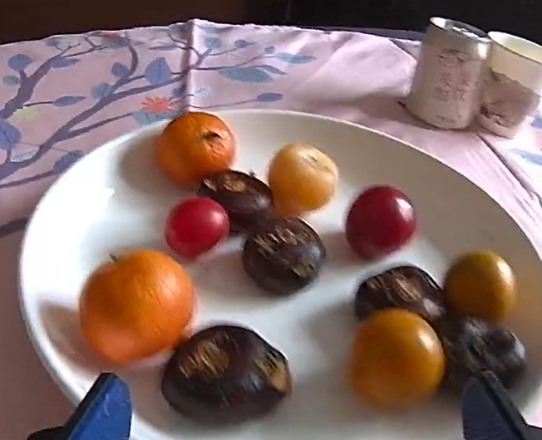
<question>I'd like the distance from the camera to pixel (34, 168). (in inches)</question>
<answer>12.4</answer>
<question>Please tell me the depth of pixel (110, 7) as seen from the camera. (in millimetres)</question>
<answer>1010</answer>
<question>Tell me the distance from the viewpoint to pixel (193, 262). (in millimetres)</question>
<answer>253</answer>
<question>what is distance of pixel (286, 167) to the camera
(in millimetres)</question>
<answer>278</answer>
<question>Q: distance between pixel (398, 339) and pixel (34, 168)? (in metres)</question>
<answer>0.258</answer>
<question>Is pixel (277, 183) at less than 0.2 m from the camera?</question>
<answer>No</answer>
